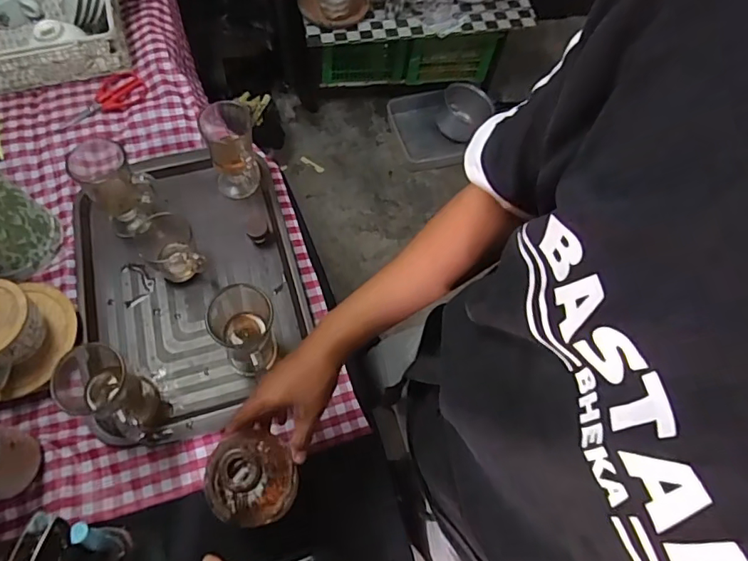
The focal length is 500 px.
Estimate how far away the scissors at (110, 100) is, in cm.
83.9
